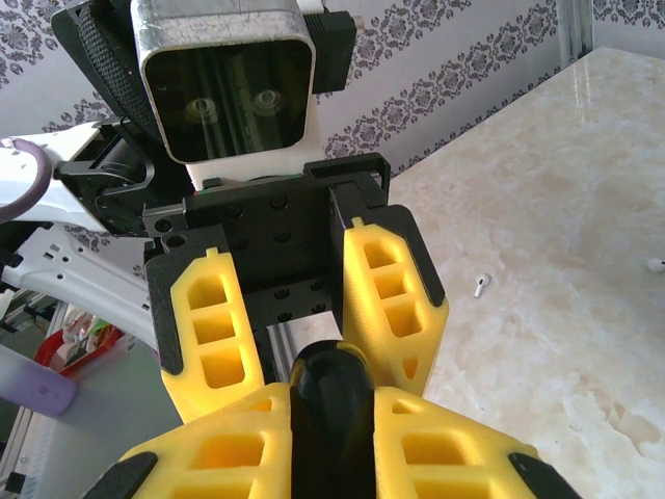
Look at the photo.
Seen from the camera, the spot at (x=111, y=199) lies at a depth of 24cm.
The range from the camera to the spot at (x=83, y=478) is 62cm.
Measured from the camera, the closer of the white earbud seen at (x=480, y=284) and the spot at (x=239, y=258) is the spot at (x=239, y=258).
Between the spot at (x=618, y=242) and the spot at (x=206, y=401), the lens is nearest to the spot at (x=206, y=401).
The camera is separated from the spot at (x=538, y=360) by 43cm.
